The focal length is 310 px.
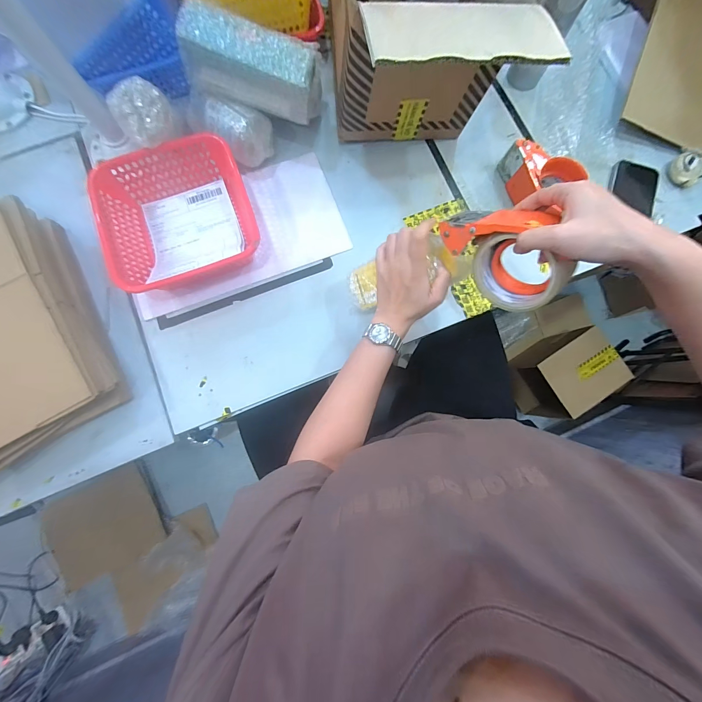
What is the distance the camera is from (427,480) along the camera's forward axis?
0.221m

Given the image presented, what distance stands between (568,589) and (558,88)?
31.46 inches

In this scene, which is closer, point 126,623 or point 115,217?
point 115,217

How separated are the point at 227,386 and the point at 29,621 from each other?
1.360 meters

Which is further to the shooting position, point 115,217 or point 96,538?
point 96,538

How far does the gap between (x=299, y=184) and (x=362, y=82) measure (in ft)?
0.611

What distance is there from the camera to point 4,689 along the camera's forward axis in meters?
0.996

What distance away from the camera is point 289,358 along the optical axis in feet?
1.752

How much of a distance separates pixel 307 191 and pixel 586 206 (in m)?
0.449

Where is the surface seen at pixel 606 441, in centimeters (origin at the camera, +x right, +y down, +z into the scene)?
(73.2, 25.9, 89.0)

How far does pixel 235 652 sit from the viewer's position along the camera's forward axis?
16.7 cm

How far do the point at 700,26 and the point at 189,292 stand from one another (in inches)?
40.37

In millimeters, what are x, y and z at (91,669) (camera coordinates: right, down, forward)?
(-848, 1040, 1016)

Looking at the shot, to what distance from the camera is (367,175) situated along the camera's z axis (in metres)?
0.580

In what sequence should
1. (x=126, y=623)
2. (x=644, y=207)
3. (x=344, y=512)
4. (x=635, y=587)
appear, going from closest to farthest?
(x=635, y=587) < (x=344, y=512) < (x=644, y=207) < (x=126, y=623)

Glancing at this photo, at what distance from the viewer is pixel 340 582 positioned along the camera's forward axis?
18.1 cm

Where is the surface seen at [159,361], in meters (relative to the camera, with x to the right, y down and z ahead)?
(-0.317, 0.018, 0.515)

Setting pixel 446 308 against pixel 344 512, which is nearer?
pixel 344 512

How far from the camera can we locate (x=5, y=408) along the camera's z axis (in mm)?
584

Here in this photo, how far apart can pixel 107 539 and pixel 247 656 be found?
137.5cm

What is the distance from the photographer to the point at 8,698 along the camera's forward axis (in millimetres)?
947

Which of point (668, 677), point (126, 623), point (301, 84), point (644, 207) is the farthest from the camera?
point (126, 623)

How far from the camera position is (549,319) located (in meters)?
1.211
